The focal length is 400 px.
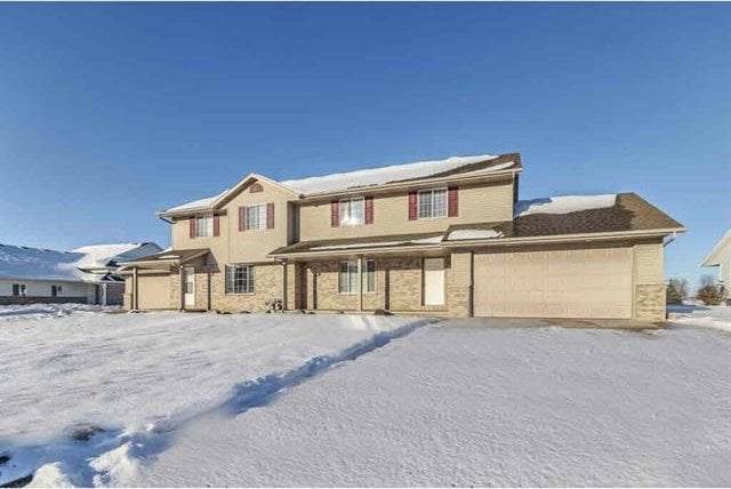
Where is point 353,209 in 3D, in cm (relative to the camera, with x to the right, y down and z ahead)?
(-56, -164, 1877)

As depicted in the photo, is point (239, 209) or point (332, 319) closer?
point (332, 319)

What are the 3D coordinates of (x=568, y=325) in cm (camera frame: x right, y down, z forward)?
(606, 241, 1191)

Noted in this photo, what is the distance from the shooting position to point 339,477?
333 cm

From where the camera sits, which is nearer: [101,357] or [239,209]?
[101,357]

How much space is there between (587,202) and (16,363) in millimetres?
18809

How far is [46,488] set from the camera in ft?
10.6

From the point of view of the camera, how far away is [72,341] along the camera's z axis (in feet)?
34.1

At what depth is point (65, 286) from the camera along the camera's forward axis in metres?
35.7

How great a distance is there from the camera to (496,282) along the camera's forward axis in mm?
14891

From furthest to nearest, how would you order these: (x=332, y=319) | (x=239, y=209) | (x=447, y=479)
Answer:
(x=239, y=209) → (x=332, y=319) → (x=447, y=479)

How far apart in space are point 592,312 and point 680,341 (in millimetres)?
4857

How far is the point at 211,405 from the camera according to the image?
507 cm

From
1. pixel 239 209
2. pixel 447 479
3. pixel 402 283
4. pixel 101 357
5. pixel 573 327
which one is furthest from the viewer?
pixel 239 209

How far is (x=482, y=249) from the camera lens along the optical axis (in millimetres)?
14992

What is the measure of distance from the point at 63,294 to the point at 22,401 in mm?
37770

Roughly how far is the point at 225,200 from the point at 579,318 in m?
16.8

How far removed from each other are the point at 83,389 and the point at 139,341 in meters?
4.65

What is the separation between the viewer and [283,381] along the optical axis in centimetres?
620

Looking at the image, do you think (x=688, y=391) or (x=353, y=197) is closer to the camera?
(x=688, y=391)

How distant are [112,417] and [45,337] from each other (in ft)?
29.7

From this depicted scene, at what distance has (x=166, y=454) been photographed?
3.80 m

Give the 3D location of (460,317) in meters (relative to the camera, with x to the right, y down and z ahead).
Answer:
(3.53, 2.69, 14.78)
